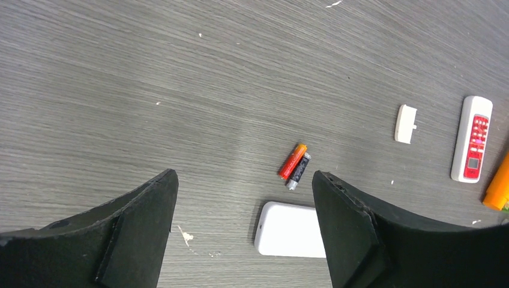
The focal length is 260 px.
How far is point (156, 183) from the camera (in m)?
0.12
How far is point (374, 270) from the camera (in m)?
0.08
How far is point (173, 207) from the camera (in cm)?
14.1
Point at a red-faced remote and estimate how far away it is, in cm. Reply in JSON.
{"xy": [473, 140], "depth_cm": 39.1}
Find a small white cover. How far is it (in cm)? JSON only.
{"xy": [406, 124], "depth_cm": 34.8}
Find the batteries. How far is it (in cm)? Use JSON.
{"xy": [294, 164], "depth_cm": 27.5}
